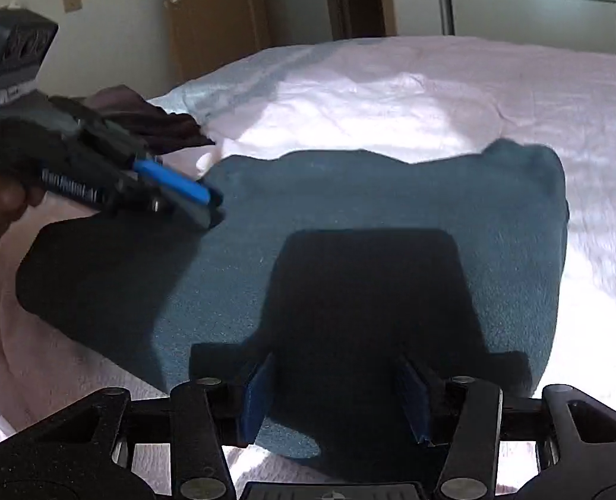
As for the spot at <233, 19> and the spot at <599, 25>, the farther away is the spot at <233, 19>.
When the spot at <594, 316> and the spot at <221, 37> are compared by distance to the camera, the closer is the spot at <594, 316>.
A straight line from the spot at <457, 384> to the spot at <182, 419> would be 6 centimetres long.
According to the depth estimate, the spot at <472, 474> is 6 centimetres from the camera.
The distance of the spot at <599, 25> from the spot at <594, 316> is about 217 centimetres.
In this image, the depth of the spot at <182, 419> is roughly 8 centimetres.
